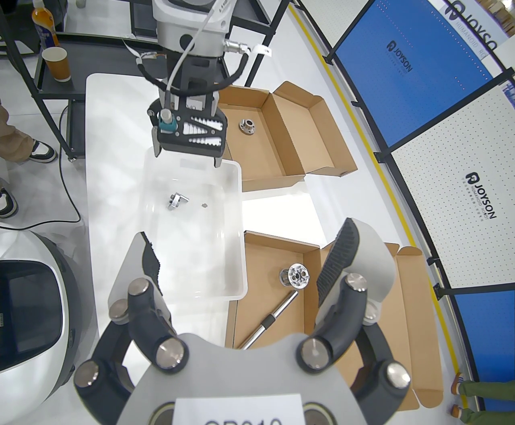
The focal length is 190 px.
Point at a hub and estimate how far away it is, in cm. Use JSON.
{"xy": [295, 277], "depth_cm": 44.6}
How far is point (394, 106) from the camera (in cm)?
177.0
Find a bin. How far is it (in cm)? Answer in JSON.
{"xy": [237, 189], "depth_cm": 43.3}
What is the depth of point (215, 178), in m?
0.492
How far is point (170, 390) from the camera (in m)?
0.050
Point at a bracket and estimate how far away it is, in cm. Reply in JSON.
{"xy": [178, 200], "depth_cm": 44.8}
